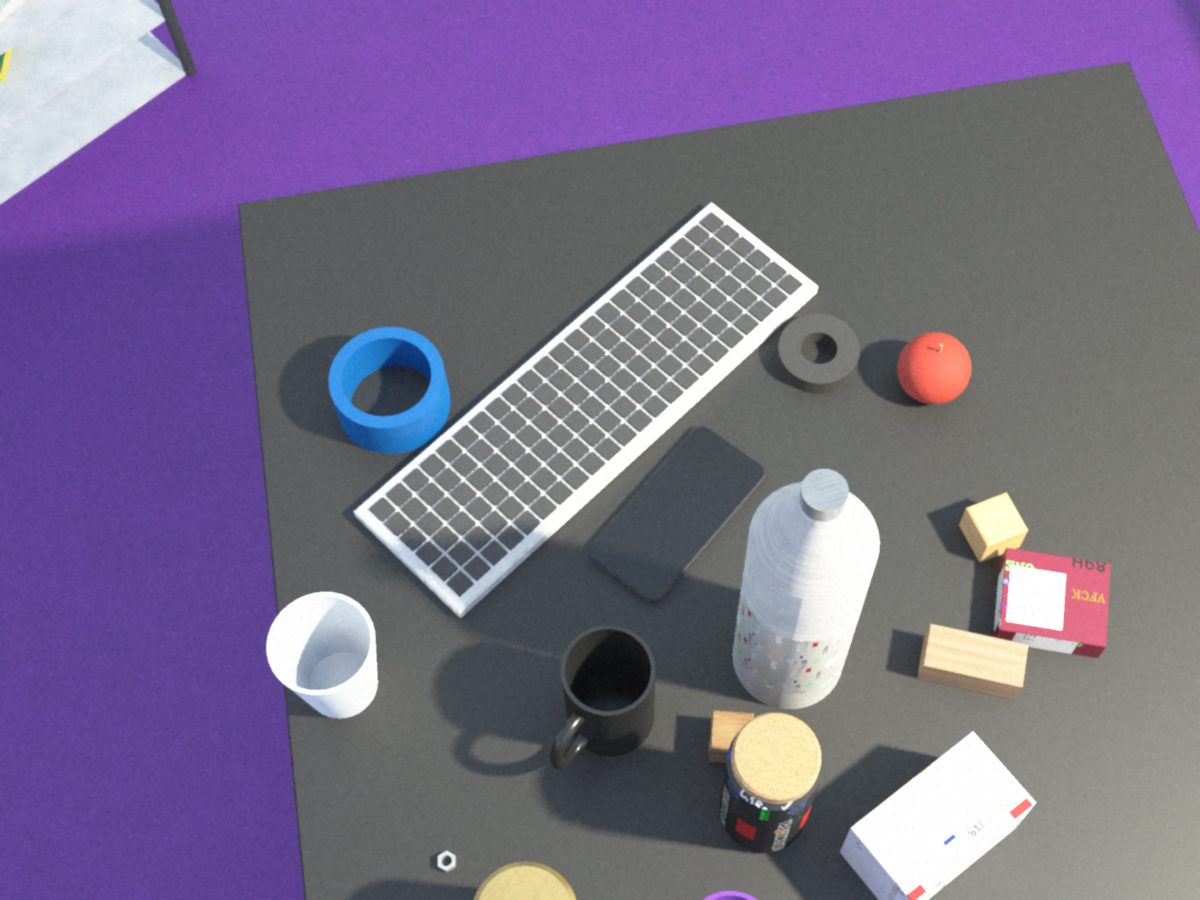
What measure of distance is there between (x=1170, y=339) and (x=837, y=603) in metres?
0.519

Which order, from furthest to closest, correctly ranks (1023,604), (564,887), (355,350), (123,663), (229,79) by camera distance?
(229,79) → (123,663) → (355,350) → (1023,604) → (564,887)

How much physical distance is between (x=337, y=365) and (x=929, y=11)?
167.8 cm

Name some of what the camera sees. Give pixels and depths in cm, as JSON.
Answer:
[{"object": "mug", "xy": [605, 684], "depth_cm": 131.5}]

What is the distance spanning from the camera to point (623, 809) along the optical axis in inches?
50.14

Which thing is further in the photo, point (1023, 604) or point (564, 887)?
point (1023, 604)

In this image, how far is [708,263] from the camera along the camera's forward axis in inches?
58.24

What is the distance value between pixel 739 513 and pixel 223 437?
4.037ft

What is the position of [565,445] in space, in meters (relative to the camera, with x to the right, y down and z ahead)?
(-0.029, -0.004, 1.401)

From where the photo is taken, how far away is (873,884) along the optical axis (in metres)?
1.225

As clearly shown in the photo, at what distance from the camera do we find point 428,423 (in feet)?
4.587

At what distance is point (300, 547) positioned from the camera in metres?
1.380

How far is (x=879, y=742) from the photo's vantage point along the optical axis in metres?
1.292

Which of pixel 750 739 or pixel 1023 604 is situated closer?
pixel 750 739

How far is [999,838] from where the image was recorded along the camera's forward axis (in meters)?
1.233

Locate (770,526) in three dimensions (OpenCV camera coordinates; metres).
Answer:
(0.113, 0.051, 1.097)

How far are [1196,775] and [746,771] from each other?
0.388m

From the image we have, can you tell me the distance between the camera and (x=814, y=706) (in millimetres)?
1307
